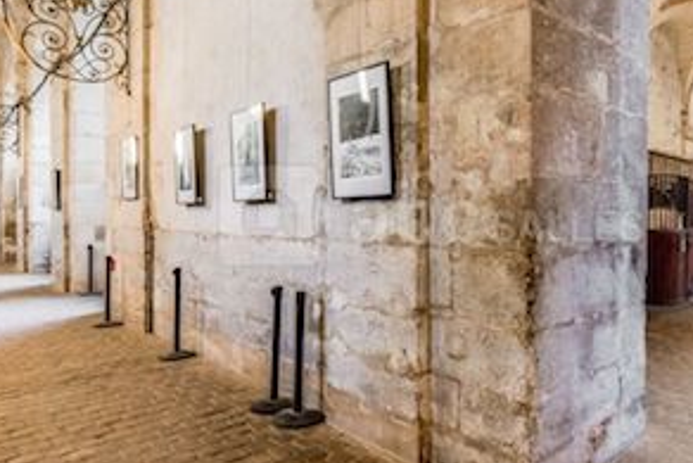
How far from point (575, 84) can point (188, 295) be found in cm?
482

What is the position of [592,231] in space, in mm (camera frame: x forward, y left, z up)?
(2965, -1368, 2)

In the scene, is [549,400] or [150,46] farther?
[150,46]

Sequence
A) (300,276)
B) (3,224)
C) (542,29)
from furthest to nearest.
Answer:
(3,224), (300,276), (542,29)

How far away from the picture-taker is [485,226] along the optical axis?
2.79 m

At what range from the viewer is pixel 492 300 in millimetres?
2765

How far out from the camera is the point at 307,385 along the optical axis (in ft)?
14.4

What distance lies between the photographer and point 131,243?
7853 millimetres

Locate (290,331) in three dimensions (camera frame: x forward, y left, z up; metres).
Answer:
(4.64, 0.39, -0.78)

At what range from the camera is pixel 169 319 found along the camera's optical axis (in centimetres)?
685

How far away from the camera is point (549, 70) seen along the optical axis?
2.66 meters

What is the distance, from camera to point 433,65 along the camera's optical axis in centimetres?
307

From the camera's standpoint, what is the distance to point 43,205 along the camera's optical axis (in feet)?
51.6

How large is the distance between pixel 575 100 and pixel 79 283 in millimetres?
10781

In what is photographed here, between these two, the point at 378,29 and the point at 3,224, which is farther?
the point at 3,224

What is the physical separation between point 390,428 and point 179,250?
4038 millimetres

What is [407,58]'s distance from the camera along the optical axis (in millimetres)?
3170

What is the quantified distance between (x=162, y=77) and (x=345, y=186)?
13.9 feet

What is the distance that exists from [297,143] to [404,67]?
4.60ft

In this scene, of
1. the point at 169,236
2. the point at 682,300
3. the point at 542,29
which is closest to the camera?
the point at 542,29

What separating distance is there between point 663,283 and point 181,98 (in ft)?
24.9

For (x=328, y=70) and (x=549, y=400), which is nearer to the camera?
(x=549, y=400)

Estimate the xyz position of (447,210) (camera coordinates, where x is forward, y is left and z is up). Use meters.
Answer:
(3.00, -0.57, 0.12)
